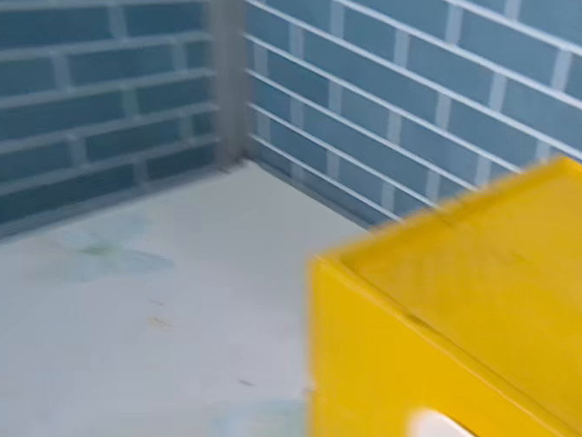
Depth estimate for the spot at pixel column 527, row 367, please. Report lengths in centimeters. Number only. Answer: 20.8
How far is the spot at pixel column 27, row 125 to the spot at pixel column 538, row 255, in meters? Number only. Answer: 0.590
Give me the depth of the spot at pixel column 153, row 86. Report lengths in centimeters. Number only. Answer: 78.6
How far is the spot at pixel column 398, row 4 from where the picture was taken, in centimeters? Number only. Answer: 66.8
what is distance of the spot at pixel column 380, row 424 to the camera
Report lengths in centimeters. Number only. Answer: 25.1
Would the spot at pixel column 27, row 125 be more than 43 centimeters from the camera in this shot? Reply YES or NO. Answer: YES
